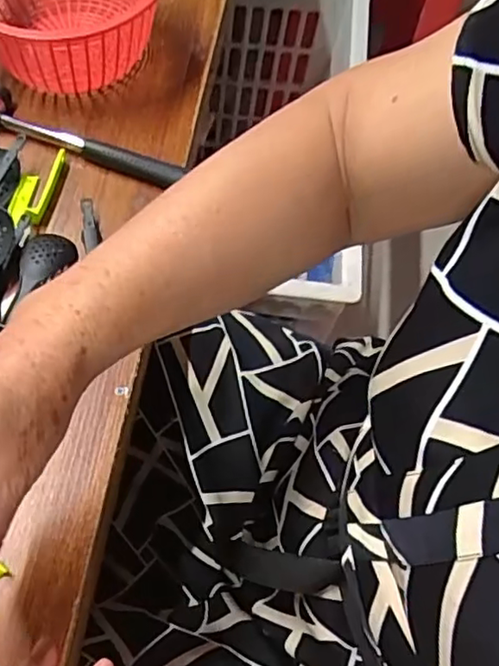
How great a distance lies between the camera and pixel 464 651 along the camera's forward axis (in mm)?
228

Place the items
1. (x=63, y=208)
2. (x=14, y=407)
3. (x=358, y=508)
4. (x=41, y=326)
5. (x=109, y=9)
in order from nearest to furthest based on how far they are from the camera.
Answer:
(x=14, y=407) → (x=41, y=326) → (x=358, y=508) → (x=63, y=208) → (x=109, y=9)

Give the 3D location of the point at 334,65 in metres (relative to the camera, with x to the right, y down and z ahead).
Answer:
(0.131, -0.447, 1.182)

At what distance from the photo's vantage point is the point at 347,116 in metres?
0.352

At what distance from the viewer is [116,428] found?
42.2 centimetres

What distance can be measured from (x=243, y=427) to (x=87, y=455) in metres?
0.172

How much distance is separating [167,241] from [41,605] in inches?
9.31

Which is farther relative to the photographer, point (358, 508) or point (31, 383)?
point (358, 508)

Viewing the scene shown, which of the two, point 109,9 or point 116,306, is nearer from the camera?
point 116,306

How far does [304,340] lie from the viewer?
581 millimetres

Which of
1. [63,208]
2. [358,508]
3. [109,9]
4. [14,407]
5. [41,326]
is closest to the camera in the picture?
[14,407]

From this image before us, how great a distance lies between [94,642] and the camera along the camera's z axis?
429 millimetres

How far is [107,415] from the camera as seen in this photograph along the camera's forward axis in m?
0.425

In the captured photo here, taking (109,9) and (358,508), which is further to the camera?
(109,9)

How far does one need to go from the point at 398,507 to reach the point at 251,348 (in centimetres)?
29.3

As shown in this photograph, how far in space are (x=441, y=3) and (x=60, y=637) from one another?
1285 mm

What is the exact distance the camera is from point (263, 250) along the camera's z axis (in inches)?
13.84

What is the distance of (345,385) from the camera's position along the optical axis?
0.512m

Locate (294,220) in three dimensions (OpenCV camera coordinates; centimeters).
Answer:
(2.1, -5.7, 35.2)

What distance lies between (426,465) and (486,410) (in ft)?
0.110

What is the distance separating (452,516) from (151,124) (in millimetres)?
448

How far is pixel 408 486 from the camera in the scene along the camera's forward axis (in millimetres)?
271

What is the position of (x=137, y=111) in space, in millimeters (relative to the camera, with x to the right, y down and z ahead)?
(-107, -196, 580)
